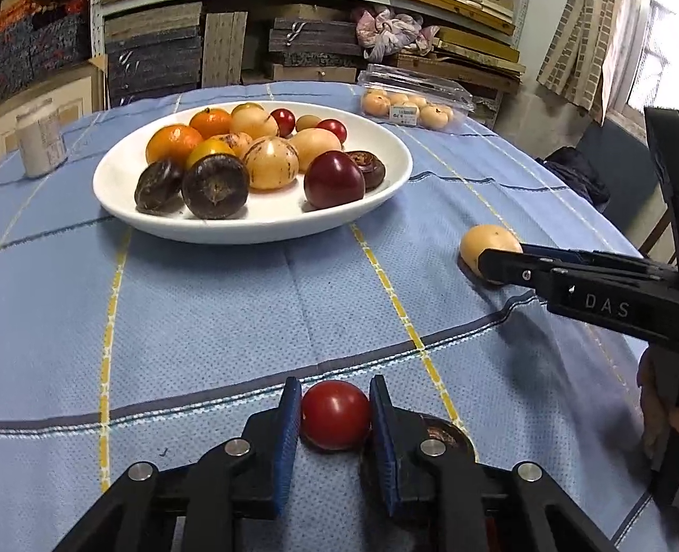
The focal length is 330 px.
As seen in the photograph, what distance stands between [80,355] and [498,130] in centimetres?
198.1

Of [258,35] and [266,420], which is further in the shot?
[258,35]

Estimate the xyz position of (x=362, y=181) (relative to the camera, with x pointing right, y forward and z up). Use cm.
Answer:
(1.5, 20.2, 6.1)

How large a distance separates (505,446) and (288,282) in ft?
0.467

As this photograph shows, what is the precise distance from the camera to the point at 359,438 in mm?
110

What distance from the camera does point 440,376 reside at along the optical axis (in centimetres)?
14.9

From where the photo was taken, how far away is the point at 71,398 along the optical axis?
0.107m

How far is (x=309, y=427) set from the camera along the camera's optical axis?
0.110 m

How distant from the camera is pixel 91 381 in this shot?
0.382ft

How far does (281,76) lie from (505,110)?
1.207 meters

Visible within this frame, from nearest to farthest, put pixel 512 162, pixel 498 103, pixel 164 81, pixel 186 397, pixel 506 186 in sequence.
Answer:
1. pixel 186 397
2. pixel 506 186
3. pixel 512 162
4. pixel 164 81
5. pixel 498 103

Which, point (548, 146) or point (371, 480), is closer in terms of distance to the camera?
point (371, 480)

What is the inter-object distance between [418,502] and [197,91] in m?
0.633

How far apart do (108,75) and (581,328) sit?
1518mm

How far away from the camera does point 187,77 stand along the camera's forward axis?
1.013 meters

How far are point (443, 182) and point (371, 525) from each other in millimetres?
293

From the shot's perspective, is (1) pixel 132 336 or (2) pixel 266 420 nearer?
(2) pixel 266 420

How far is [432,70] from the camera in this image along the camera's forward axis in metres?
1.158

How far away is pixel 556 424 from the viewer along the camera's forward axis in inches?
5.17

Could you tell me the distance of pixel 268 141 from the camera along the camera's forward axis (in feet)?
0.700

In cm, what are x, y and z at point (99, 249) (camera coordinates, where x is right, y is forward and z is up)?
(-16.6, 17.9, 2.3)

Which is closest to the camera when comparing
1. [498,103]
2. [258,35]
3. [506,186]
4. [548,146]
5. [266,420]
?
[266,420]

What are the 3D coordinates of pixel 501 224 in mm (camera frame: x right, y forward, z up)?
(146, 265, 49)
